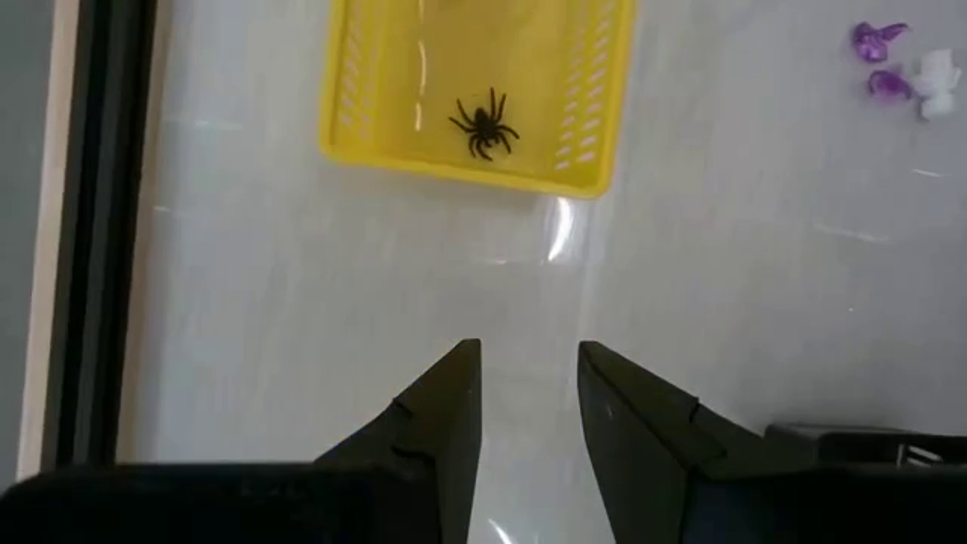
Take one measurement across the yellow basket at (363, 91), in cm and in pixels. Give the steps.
Actual span ≈ 11.4 cm
Edges: (325, 72), (622, 100)
Span in the image = sqrt((622 - 325)^2 + (100 - 72)^2) = 298 px
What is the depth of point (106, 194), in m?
0.217
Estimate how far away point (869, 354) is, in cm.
27.6
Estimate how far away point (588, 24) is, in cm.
22.2
